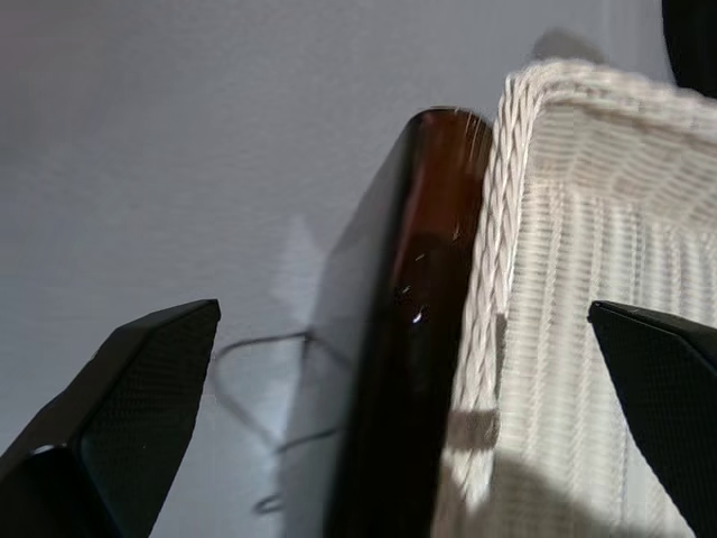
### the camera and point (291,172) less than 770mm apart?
yes

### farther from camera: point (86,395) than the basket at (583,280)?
no

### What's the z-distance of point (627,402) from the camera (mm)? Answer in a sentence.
Point (627,402) has a depth from the camera of 90mm.

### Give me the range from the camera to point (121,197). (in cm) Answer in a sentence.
The camera sees point (121,197) at a depth of 57.9cm.

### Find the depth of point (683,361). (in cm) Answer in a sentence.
The camera sees point (683,361) at a depth of 7.3cm.

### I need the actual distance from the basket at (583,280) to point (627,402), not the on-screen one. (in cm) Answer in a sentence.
The distance separating the basket at (583,280) and point (627,402) is roughly 15.2cm.

